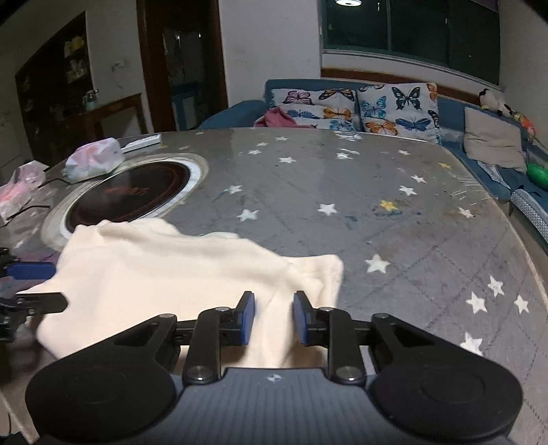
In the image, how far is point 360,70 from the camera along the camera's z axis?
1.89 m

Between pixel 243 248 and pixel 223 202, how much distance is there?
0.12 m

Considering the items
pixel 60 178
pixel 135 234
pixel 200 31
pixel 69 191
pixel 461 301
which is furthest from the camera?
pixel 200 31

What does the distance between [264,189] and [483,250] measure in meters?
0.28

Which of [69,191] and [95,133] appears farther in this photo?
[95,133]

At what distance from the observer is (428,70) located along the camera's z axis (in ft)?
5.56

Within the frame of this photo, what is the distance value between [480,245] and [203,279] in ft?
0.93

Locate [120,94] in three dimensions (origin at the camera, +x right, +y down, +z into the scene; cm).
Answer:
(-159.7, -147.8, 200.3)

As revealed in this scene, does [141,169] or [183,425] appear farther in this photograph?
[141,169]

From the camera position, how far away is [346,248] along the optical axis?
0.745ft

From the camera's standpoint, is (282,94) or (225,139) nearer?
(225,139)

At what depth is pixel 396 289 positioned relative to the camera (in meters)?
0.18

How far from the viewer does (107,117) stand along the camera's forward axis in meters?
2.15

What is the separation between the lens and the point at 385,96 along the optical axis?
4.721ft

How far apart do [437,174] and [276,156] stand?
278 millimetres

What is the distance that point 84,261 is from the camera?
0.648 ft

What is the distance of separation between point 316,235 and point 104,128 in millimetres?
3028

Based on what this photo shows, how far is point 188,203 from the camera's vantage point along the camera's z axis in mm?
311

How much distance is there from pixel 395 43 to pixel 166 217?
2772 mm

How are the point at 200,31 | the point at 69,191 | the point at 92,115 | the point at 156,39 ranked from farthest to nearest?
the point at 200,31
the point at 156,39
the point at 92,115
the point at 69,191

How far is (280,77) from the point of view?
173.4cm

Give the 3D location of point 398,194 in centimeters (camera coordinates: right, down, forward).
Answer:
(16.3, -5.5, 30.2)

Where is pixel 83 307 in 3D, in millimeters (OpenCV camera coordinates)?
(-153, 57, 158)
